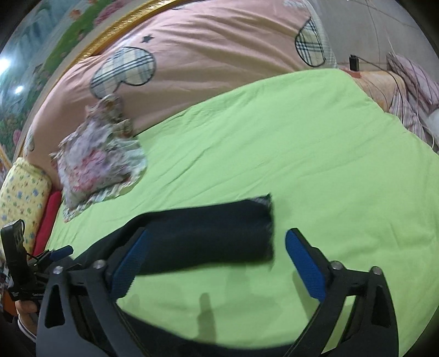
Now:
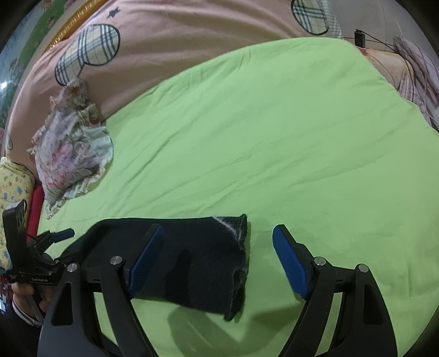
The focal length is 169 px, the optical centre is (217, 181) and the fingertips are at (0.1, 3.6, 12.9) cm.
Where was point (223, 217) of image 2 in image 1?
[255, 197]
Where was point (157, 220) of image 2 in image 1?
[203, 206]
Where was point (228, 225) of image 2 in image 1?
[260, 201]
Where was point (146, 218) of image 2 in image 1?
[192, 207]
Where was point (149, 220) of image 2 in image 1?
[194, 209]
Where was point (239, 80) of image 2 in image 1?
[256, 108]
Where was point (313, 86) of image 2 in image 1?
[312, 110]
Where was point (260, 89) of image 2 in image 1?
[273, 115]
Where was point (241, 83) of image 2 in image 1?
[258, 110]
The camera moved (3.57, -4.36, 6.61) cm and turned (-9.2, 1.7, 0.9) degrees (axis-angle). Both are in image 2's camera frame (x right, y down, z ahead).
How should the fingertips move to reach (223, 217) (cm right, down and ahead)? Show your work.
In image 1: (255, 197)
Lens distortion: small
Corrected for the turn = (255, 197) rotated by (9.2, -1.7, -0.9) degrees = (250, 169)
Disparity in y = 169 - 217 = -48 px
Pixels from centre = 169 - 181 = -12 px
Depth = (focal length * move down - pixels from centre * move ahead) / disparity = (169 * (-4.36) - (-12) * 6.61) / (-48) = (-736.84 - (-79.32)) / (-48) = -657.52 / (-48) = 13.7 cm
Right of the camera = (x - centre x) * depth / focal length = (223 - 217) * 13.7 / 169 = 0.5 cm
Down from the camera = (y - centre y) * depth / focal length = (217 - 181) * 13.7 / 169 = 2.9 cm
Offset = (right, down, depth) - fingertips = (0.5, 2.9, 13.7) - (0.1, 3.6, 12.9) = (0.4, -0.7, 0.8) cm
Between the fingers? maybe
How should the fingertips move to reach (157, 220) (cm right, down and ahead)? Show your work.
In image 1: (203, 206)
Lens distortion: small
Corrected for the turn = (203, 206) rotated by (9.2, -1.7, -0.9) degrees = (198, 179)
Disparity in x = 198 - 157 = 41 px
Pixels from centre = 198 - 217 = -19 px
Depth = (focal length * move right - pixels from centre * move ahead) / disparity = (169 * 3.57 - (-19) * 6.61) / 41 = (603.33 - (-125.59)) / 41 = 728.92 / 41 = 17.8 cm
Right of the camera: about -6.8 cm
Down from the camera: about 4.4 cm
Offset = (right, down, depth) - fingertips = (-6.8, 4.4, 17.8) - (0.1, 3.6, 12.9) = (-6.9, 0.8, 4.9) cm
Between the fingers? no
